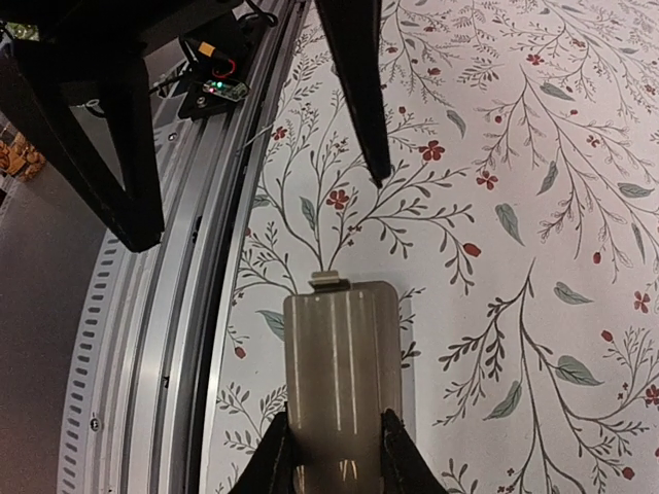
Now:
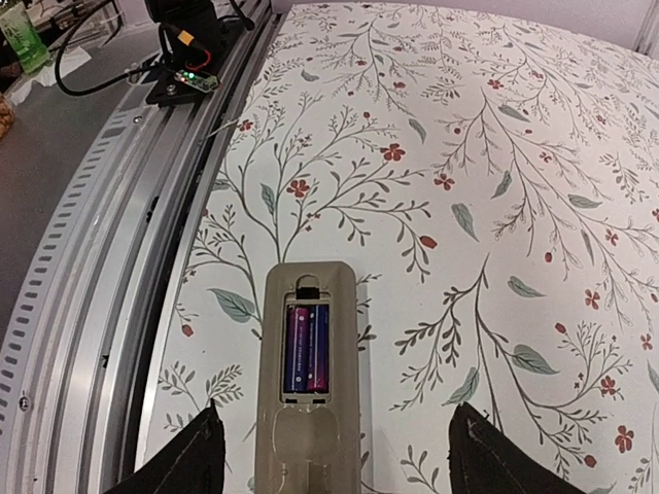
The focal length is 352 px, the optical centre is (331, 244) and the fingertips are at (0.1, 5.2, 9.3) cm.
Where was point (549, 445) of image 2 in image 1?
[587, 457]
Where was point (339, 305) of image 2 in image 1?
[379, 325]
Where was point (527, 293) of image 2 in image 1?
[574, 300]
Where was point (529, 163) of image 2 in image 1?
[576, 149]
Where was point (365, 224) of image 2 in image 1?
[407, 235]
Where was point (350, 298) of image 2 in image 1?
[392, 317]
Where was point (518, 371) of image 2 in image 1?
[561, 383]
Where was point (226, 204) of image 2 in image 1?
[267, 221]
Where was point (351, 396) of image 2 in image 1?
[395, 412]
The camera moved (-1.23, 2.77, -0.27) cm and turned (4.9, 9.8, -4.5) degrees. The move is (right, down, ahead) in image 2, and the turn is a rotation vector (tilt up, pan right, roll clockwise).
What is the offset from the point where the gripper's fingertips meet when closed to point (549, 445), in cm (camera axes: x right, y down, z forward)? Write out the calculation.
Match in image 1: (587, 457)
Lens distortion: too large to triangulate
Depth by eye ≈ 14.2 cm
Right of the camera ≈ 11.7 cm
Down from the camera ≈ 10.8 cm
Offset = (right, down, depth) − fingertips = (11.7, 10.8, 14.2) − (0.1, 5.2, 9.3) = (11.6, 5.6, 4.9) cm
Between the fingers? no
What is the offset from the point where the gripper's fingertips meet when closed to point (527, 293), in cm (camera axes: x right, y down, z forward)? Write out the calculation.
Match in image 1: (574, 300)
Lens distortion: too large to triangulate
Depth by eye ≈ 19.0 cm
Right of the camera ≈ 12.0 cm
Down from the camera ≈ 3.0 cm
Offset = (right, down, depth) − fingertips = (12.0, 3.0, 19.0) − (0.1, 5.2, 9.3) = (11.9, -2.2, 9.7) cm
Between the fingers? no
